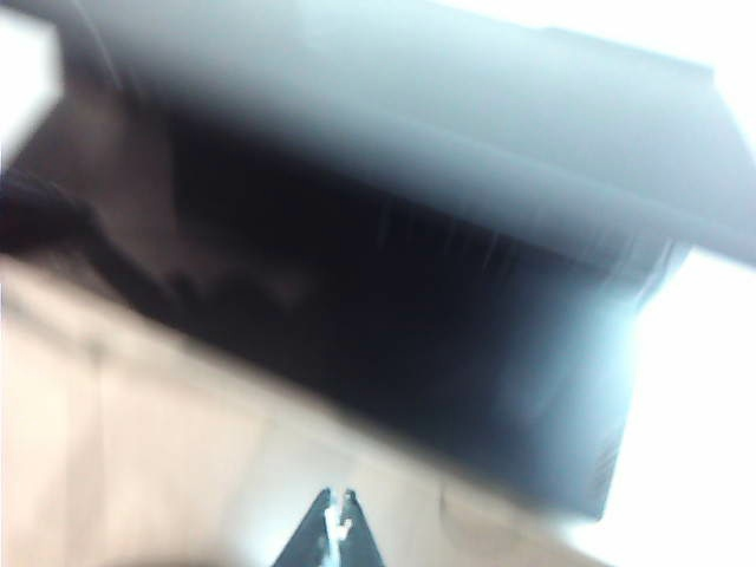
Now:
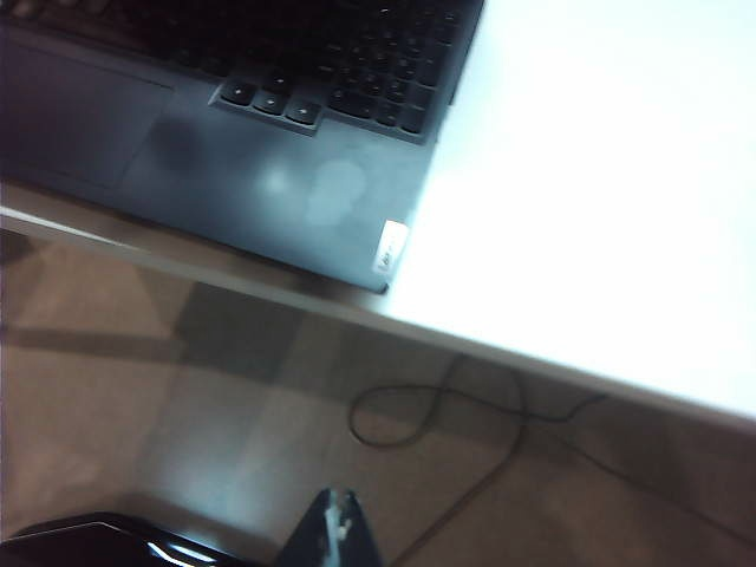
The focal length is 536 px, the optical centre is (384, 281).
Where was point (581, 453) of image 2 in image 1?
out of view
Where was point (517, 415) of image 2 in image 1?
hidden
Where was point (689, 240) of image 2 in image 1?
out of view
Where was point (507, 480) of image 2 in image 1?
out of view
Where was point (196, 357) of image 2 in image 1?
hidden
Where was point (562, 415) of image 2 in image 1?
hidden
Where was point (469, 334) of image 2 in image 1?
out of view
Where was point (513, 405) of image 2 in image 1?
hidden
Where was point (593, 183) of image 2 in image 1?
out of view
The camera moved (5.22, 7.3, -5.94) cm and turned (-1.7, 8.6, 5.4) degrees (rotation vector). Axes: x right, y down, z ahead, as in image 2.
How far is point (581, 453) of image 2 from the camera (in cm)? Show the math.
In image 1: out of view, so can't triangulate
Depth: about 100.9 cm
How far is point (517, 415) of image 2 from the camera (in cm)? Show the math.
In image 1: hidden, so can't triangulate
Depth: about 102.8 cm
